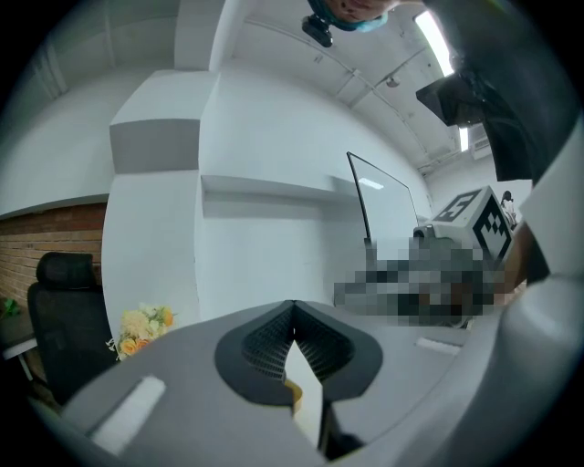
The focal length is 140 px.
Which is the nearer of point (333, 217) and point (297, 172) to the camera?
point (297, 172)

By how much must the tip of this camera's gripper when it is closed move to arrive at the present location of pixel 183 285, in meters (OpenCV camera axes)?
(-0.379, 0.125, 0.279)

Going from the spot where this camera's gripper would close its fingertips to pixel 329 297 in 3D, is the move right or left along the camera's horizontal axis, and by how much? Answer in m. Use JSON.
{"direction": "right", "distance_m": 0.253}

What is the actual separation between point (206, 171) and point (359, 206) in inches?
48.08

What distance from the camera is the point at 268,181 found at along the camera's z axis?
2.143ft

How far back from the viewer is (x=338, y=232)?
3.312ft

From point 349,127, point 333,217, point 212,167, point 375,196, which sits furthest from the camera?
point 349,127

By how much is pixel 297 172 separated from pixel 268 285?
648 mm

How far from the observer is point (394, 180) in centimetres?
111.2

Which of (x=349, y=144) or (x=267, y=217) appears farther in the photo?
(x=349, y=144)

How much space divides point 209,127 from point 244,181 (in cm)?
37.5

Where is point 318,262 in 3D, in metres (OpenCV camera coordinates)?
(0.180, 0.188, 0.879)

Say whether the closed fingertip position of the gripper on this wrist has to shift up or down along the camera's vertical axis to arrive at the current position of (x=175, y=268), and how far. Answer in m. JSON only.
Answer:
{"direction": "down", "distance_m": 0.068}

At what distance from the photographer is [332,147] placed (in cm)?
98.0

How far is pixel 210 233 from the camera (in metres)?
0.624

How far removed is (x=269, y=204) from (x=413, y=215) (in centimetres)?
154.2

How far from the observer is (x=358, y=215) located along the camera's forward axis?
116.2cm

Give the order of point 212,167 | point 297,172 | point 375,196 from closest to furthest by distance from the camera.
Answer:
1. point 212,167
2. point 297,172
3. point 375,196

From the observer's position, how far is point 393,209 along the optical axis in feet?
3.135

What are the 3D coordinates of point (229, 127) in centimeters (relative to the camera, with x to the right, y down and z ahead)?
(-33.8, -58.4, 60.7)

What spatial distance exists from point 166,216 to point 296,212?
2.233ft

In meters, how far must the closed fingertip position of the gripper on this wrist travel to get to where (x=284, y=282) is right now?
0.677

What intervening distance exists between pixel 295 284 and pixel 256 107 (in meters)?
1.180

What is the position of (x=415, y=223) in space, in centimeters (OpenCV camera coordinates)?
(136.1, -10.6, 120.7)

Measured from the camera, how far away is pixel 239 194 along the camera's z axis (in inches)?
28.58

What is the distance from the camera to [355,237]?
3.568ft
